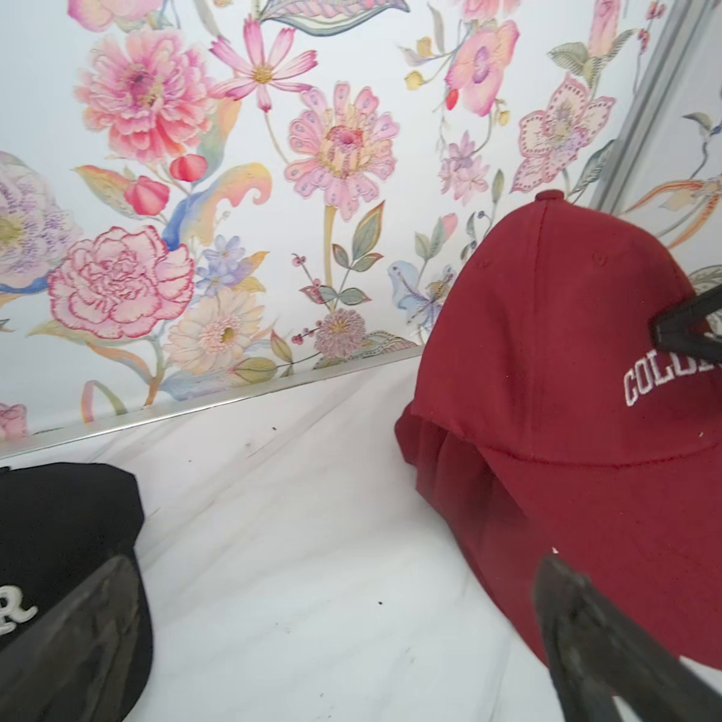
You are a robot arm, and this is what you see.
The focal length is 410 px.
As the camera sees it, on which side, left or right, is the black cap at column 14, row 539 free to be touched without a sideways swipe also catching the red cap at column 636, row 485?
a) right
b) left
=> b
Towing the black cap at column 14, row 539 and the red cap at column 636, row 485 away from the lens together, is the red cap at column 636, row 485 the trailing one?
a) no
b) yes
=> b
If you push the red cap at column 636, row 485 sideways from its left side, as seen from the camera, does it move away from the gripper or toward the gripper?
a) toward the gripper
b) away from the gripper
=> b
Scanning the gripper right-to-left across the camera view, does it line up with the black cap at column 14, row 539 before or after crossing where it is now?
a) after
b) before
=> a
